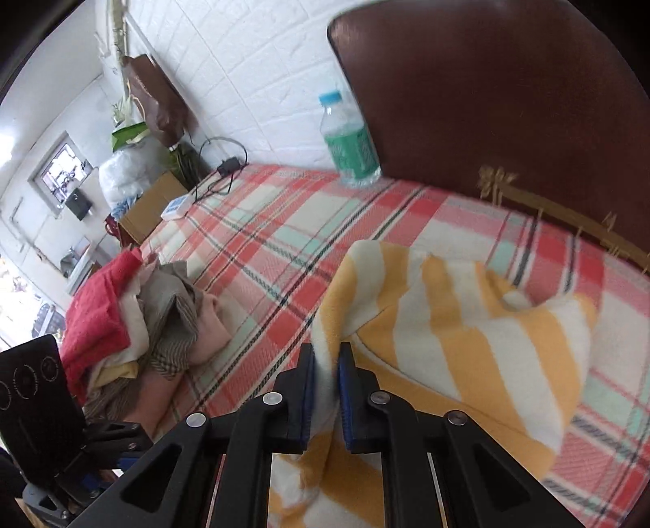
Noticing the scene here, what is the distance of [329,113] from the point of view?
29.5 cm

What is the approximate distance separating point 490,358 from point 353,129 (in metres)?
0.33

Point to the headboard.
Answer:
[508, 102]

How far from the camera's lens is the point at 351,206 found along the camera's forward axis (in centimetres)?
33.5

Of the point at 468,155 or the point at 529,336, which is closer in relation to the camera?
the point at 529,336

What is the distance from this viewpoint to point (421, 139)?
0.844 ft

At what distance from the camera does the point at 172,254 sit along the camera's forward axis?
1.749ft

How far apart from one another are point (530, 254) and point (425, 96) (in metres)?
0.20

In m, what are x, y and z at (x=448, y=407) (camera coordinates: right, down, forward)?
(0.074, 0.075, 0.125)

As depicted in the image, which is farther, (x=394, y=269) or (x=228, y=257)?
(x=228, y=257)

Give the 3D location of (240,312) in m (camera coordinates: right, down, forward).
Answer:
(-0.109, 0.036, 0.305)

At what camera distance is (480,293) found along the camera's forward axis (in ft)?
0.53

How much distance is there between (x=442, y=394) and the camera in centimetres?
13.1

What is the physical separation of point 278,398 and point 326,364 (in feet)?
0.13

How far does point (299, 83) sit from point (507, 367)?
1.519ft

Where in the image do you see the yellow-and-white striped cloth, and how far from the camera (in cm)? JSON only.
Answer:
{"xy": [467, 325], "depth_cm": 15.0}

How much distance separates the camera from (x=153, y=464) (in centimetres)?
4.3

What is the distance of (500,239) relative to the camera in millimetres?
205

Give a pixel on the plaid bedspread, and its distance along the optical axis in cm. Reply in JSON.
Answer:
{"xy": [284, 228], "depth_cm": 37.2}

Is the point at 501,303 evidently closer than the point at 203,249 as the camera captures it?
Yes
